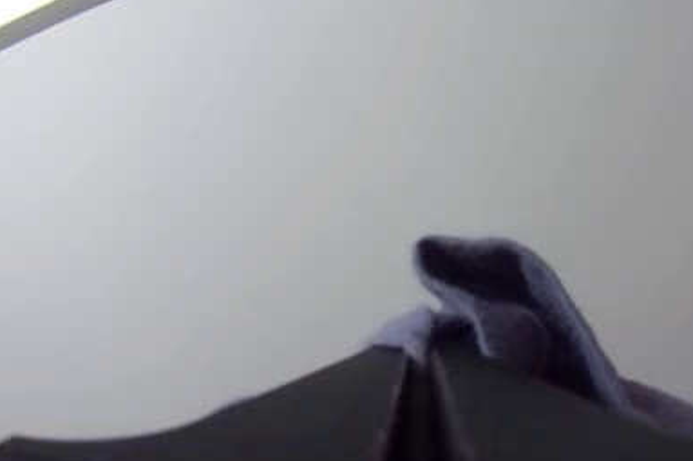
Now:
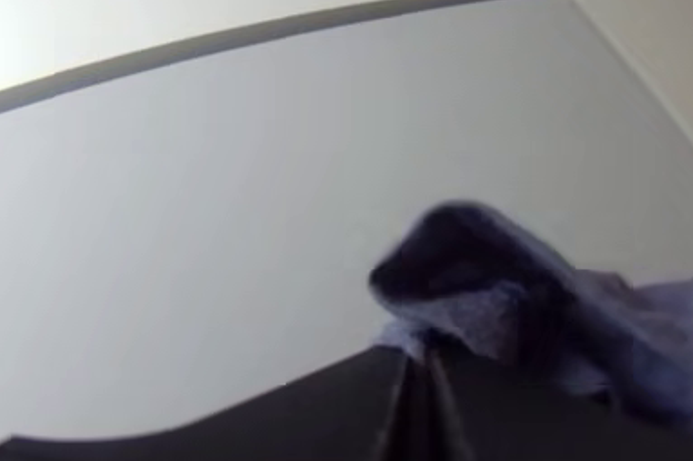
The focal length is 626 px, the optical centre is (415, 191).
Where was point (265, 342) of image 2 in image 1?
[633, 163]
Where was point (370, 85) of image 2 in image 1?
out of view
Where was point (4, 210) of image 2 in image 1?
[322, 34]
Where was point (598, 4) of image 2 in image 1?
out of view
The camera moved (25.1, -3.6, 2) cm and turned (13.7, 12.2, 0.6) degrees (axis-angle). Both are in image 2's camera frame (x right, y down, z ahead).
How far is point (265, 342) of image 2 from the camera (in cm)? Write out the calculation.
In image 1: (633, 163)
Lens distortion: too large to triangulate
Depth by eye ≈ 63.5 cm
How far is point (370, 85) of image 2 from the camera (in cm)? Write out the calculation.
In image 1: out of view, so can't triangulate
Depth by eye ≈ 87.5 cm
